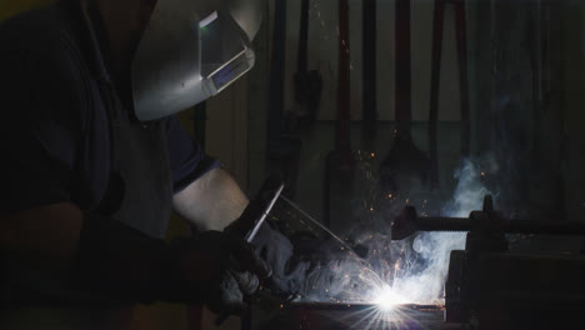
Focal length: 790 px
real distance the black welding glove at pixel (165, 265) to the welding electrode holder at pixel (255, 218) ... 0.25 m
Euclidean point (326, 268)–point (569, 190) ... 0.61 m
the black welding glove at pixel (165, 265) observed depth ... 1.16 m
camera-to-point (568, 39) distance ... 1.77 m
